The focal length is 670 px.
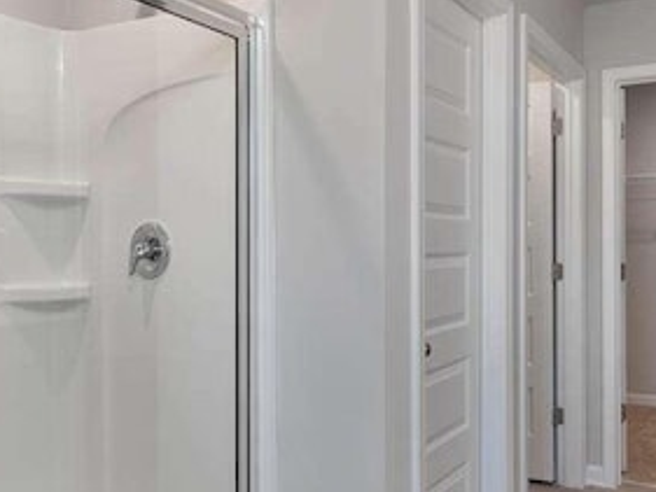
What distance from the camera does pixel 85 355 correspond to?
7.34 feet

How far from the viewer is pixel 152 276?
216cm

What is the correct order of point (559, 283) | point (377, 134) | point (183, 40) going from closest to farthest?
1. point (377, 134)
2. point (183, 40)
3. point (559, 283)

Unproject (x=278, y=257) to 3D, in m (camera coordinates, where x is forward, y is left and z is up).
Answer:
(1.88, 0.12, -0.03)

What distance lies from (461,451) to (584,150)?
1683mm

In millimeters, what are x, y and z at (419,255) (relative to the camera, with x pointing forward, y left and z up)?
(1792, -254, -26)

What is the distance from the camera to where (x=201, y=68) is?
1.99m

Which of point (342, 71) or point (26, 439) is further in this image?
point (26, 439)

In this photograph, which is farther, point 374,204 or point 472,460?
point 472,460

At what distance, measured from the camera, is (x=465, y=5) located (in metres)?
2.22

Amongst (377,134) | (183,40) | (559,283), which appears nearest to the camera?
(377,134)

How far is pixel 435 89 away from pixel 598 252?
1.59 metres

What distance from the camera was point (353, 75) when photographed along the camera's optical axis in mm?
1726

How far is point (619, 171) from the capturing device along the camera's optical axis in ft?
10.3

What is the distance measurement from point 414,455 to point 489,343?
64cm

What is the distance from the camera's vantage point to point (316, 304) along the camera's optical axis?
180cm

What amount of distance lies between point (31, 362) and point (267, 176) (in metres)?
0.96

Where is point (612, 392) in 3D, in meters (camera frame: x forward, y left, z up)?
(3.10, -1.41, -0.73)

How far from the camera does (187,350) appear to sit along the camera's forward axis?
6.84 feet

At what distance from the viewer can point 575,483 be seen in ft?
10.2

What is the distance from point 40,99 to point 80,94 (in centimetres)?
11

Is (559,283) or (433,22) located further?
(559,283)

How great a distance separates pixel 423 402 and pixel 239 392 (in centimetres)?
51
